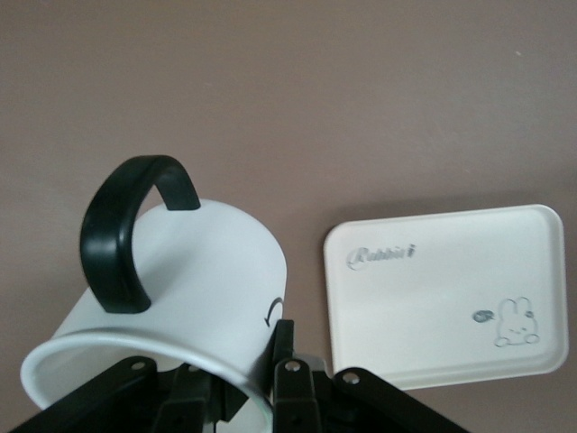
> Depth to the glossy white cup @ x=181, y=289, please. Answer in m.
0.127 metres from the camera.
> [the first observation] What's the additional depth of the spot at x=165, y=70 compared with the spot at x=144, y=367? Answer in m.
The spot at x=165, y=70 sits 0.305 metres further back.
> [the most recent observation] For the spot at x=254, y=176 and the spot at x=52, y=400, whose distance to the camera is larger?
That would be the spot at x=254, y=176.
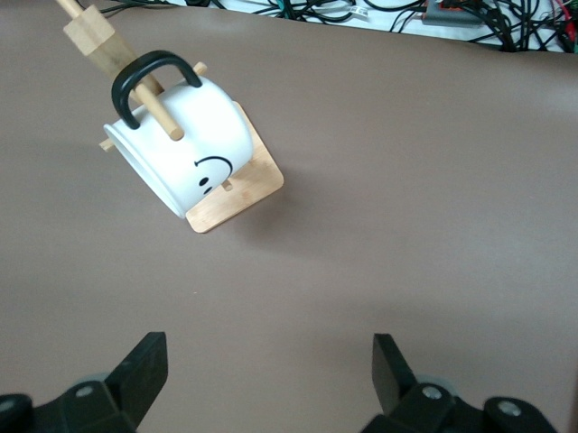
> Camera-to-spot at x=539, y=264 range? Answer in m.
Depth: 0.520 metres.
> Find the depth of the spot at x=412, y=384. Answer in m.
Looks like 0.114 metres.
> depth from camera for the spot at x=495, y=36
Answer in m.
It's 0.567 metres away.
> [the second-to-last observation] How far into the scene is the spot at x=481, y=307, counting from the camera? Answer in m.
The depth is 0.449 metres.
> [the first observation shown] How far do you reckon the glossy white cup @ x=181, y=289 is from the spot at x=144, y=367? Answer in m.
Around 0.028 metres, point to point.
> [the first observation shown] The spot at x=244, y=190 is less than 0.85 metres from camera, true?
Yes.
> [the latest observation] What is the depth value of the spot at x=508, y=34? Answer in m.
The depth is 0.540 metres.
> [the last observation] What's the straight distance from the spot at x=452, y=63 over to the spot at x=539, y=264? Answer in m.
They're about 0.341 metres apart.
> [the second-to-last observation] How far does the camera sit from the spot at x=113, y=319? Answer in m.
The camera is 0.115 metres from the spot at x=113, y=319.
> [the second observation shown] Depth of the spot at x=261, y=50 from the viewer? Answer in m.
That's 0.576 metres.
